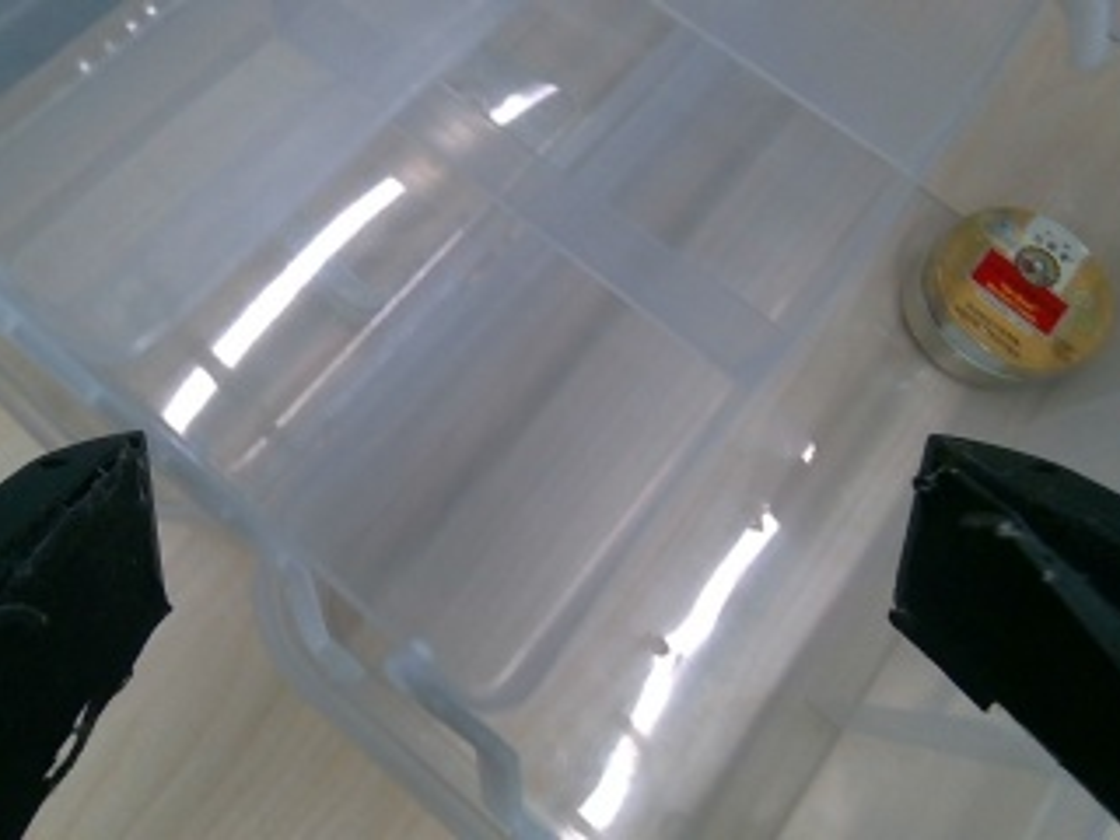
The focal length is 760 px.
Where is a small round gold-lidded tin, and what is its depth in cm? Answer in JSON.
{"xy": [1006, 306], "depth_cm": 28.6}
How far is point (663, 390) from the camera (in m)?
0.30
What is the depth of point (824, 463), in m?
0.30
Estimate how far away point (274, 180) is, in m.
0.32
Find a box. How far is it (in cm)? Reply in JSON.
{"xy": [467, 253], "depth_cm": 31.2}
